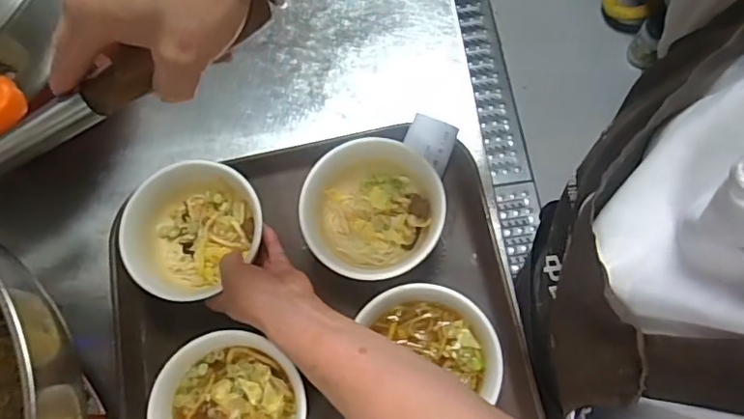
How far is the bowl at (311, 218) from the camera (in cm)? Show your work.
Edges: (297, 209), (446, 209)
True size ≈ 14.1 cm
Size in the image = 446 - 297 = 149 px
Focal length ≈ 560 px
Depth = focal length · true size / size in the image = 560 · 14.1 / 149 = 53.0 cm
